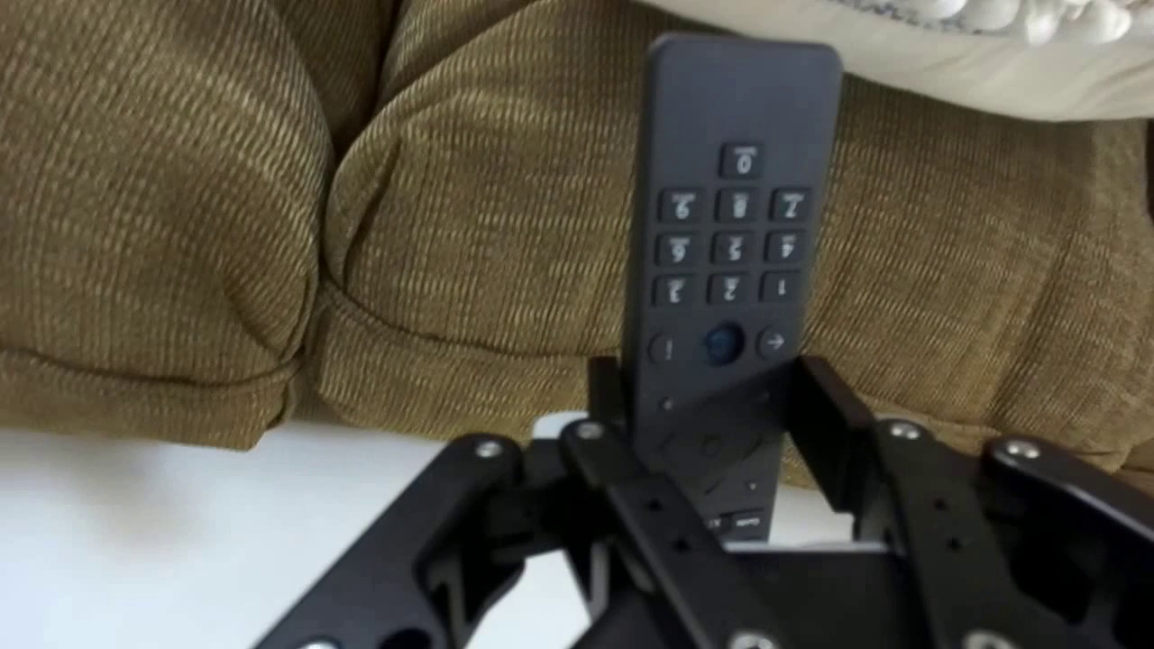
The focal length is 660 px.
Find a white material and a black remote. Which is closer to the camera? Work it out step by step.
White material: at (169, 542), depth ≈ 37.7 cm
Black remote: at (739, 118), depth ≈ 14.0 cm
Comparison: 14.0 < 37.7
Closer: black remote
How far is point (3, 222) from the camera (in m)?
0.244
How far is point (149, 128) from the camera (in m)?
0.250
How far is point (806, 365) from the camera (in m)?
0.156
